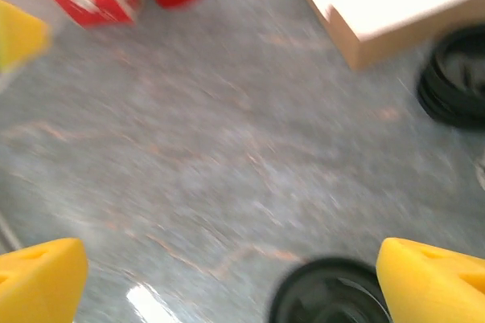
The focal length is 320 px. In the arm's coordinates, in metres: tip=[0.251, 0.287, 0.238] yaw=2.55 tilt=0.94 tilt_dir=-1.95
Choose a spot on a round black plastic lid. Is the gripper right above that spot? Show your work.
Round black plastic lid: pixel (332, 293)
Spot straight below the gripper: (287, 271)
Gap right in the image: about 0.026 m
Gap up in the image: about -0.012 m
Image right, in the arm's axes = (cos(yaw), sin(yaw)) = (cos(2.55), sin(2.55)) = (-0.830, 0.558)
Image up, in the arm's axes = (-sin(yaw), cos(yaw)) = (-0.558, -0.830)
Move = gap right * image right + gap up * image up = 0.026 * (-0.830, 0.558) + (-0.012) * (-0.558, -0.830) = (-0.015, 0.024) m
New position = tip + move = (0.251, 0.287) + (-0.015, 0.024) = (0.236, 0.311) m
Distance to move = sqrt((-0.015)^2 + 0.024^2) = 0.028 m
Lined up (within 0.02 m)? 0.028 >= 0.02, so no
